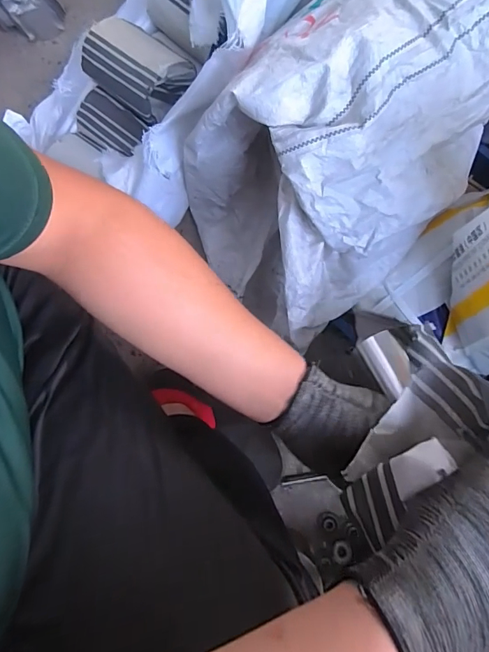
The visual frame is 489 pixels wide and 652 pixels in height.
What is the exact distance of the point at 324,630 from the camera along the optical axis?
264 millimetres

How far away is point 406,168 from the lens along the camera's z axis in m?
0.437

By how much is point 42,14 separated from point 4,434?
926mm

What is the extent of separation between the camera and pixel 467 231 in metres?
0.464

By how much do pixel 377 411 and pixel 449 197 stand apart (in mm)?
309

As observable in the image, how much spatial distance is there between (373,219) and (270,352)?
22.6 cm

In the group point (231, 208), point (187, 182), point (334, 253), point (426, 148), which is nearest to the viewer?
point (426, 148)

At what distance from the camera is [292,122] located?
16.34 inches

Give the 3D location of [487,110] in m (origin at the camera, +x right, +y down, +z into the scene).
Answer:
(0.309, -0.276, 0.445)

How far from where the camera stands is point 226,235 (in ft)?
2.402

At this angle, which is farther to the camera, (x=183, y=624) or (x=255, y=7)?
(x=255, y=7)

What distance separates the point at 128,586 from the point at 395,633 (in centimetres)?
17.0

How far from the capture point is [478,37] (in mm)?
396

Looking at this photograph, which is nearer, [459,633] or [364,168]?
[459,633]

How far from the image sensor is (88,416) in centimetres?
36.8

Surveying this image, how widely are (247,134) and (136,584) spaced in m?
0.511

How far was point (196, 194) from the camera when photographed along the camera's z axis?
27.06 inches

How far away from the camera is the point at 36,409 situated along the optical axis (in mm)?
358

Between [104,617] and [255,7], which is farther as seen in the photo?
[255,7]

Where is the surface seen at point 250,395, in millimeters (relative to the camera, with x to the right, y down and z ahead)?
(7, 47, 375)

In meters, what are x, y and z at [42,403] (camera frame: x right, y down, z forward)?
(-0.164, 0.051, 0.361)

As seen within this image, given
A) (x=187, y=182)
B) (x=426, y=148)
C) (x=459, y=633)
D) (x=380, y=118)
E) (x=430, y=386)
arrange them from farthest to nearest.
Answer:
(x=187, y=182) → (x=426, y=148) → (x=380, y=118) → (x=430, y=386) → (x=459, y=633)

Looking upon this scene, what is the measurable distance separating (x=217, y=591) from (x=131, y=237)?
0.252 metres
